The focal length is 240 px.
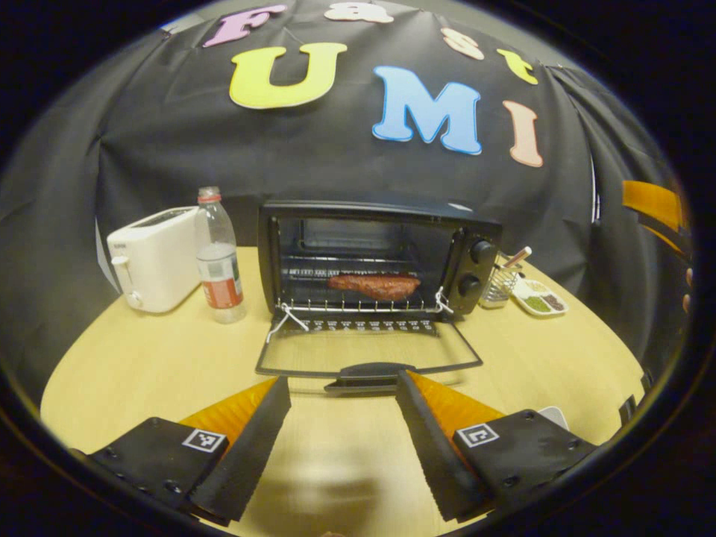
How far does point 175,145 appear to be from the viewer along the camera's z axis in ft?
1.48

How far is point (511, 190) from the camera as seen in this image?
0.69 meters

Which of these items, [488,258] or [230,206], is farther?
[230,206]

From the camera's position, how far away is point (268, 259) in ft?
1.06

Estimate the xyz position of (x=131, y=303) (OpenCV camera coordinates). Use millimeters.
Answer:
(-423, 73, 291)

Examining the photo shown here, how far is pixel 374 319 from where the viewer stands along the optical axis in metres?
0.40

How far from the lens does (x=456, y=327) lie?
38.4 centimetres

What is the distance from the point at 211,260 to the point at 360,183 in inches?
18.67

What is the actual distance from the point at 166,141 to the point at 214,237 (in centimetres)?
54.4

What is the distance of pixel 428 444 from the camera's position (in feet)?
0.23

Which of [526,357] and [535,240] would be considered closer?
[526,357]

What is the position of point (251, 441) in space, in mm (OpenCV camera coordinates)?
(-40, 79, 64)

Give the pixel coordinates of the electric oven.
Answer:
(372,257)

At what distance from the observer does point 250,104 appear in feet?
1.49

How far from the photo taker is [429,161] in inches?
24.41

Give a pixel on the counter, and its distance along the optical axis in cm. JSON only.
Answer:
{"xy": [156, 373], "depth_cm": 21.7}

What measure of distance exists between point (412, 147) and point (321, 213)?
1.597 feet

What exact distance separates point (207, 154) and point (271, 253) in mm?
484
